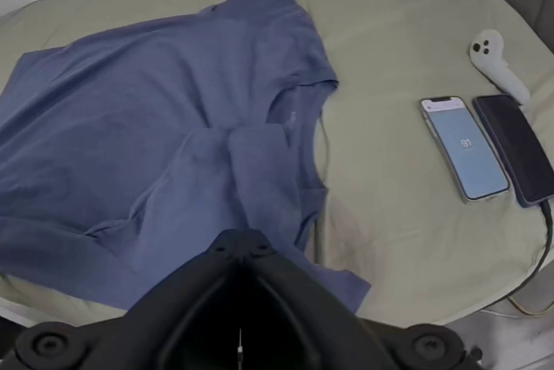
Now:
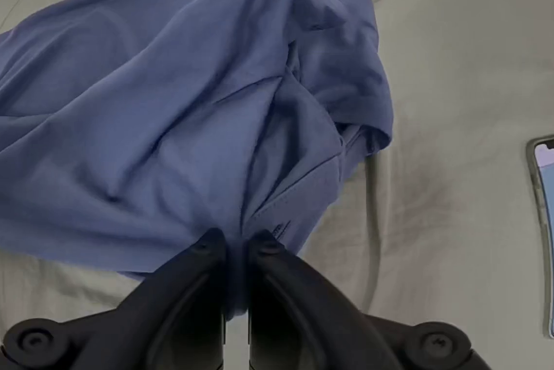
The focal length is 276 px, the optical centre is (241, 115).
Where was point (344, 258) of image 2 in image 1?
[316, 147]
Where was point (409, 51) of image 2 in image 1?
[345, 61]
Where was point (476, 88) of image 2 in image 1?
[385, 76]
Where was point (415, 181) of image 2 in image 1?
[350, 115]
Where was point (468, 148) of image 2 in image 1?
[380, 101]
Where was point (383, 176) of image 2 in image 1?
[331, 113]
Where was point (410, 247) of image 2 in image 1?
[351, 142]
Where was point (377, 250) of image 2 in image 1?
[333, 143]
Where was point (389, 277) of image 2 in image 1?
[342, 156]
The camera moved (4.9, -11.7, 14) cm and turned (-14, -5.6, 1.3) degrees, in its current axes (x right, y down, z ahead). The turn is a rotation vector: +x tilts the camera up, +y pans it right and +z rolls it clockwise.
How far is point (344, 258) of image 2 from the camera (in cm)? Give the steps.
Match in image 1: (316, 147)
Lens distortion: too large to triangulate
Depth ≈ 13.6 cm
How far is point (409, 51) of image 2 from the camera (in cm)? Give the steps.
Match in image 1: (345, 61)
Lens distortion: too large to triangulate
Depth ≈ 18.6 cm
